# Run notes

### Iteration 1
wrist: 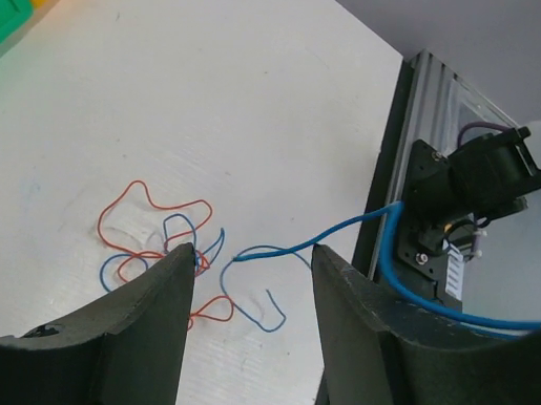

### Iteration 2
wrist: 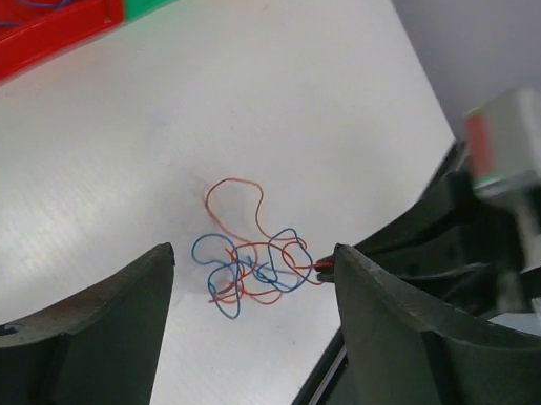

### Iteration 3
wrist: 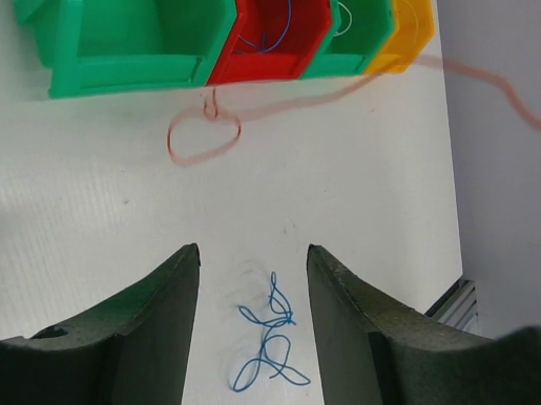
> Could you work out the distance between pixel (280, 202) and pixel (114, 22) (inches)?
Straight line: 9.0 in.
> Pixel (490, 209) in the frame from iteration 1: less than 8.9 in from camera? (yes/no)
No
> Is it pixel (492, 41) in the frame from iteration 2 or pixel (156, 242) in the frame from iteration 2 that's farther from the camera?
I think pixel (492, 41) in the frame from iteration 2.
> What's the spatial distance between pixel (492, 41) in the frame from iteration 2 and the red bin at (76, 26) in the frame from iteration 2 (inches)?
~25.2 in
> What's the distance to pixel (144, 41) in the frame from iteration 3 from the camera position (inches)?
Pixel (144, 41) in the frame from iteration 3 sits about 12.5 in away.
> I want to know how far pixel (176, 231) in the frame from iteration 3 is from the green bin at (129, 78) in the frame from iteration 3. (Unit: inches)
I'd say 5.1 in.
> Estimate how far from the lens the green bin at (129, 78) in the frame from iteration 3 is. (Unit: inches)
It's 10.7 in away.
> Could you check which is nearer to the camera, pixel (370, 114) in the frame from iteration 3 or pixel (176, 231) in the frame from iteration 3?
Pixel (176, 231) in the frame from iteration 3 is closer to the camera.
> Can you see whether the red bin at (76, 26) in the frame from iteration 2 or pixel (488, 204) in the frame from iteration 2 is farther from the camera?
The red bin at (76, 26) in the frame from iteration 2.
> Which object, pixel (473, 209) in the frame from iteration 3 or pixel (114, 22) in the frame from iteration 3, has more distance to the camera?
It would be pixel (473, 209) in the frame from iteration 3.
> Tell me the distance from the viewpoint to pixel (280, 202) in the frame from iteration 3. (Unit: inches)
17.2 in, roughly.
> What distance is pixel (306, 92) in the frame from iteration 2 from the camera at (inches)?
Maybe 19.8 in.
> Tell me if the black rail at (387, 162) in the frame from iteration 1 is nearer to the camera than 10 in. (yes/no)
No
